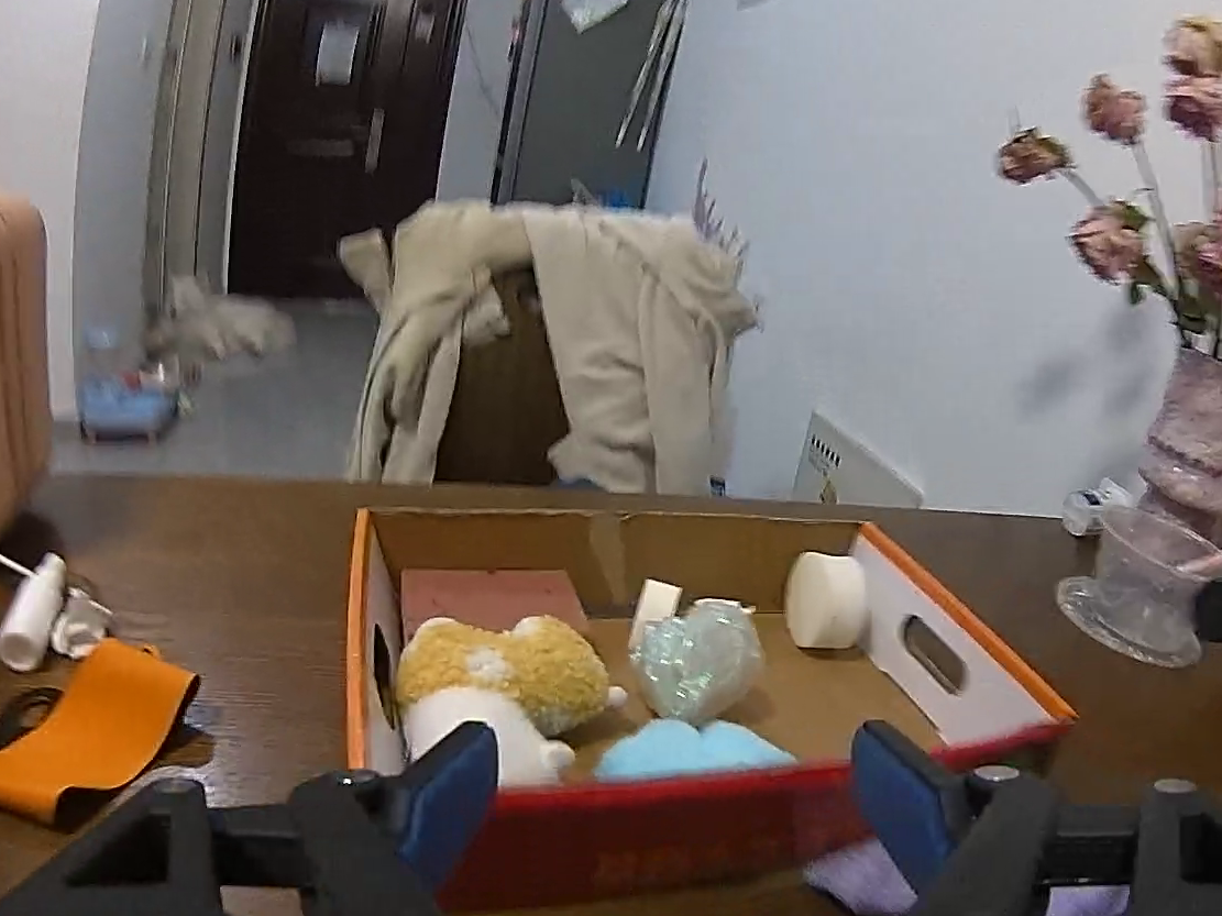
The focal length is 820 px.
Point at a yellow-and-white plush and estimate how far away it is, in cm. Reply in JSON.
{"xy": [506, 671], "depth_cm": 35.7}
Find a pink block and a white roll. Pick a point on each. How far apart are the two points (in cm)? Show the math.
Pink block: at (490, 596), depth ≈ 44.8 cm
White roll: at (827, 599), depth ≈ 49.2 cm
Gap in the image plane ≈ 19.5 cm
Depth gap = 49.2 - 44.8 = 4.4 cm
Straight-line distance = sqrt(gap in the image plane^2 + depth gap^2) = sqrt(19.5^2 + 4.4^2) = 20.0 cm
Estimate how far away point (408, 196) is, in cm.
418.3
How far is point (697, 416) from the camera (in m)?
1.184
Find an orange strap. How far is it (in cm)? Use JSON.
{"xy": [83, 737], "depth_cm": 30.3}
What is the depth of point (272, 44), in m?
3.523
